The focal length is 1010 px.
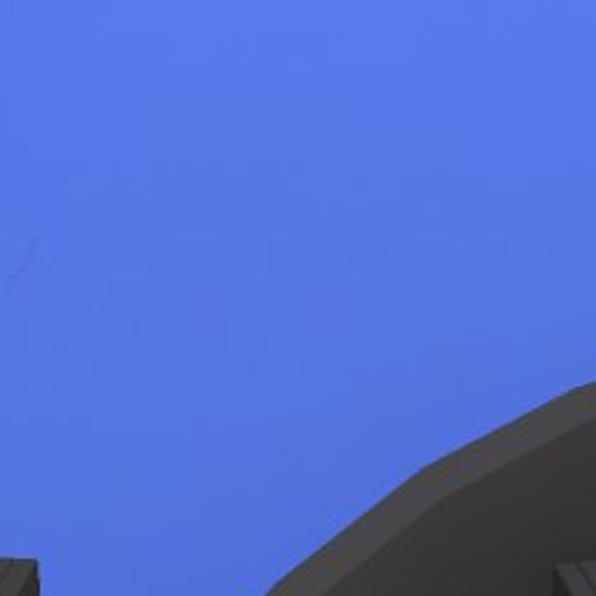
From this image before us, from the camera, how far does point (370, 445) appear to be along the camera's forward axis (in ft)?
0.440

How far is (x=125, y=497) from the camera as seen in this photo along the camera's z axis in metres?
0.131

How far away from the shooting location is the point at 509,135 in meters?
0.150

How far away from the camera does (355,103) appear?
0.151m

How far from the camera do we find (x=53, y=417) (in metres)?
0.134

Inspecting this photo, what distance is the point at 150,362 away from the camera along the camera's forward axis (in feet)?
0.450
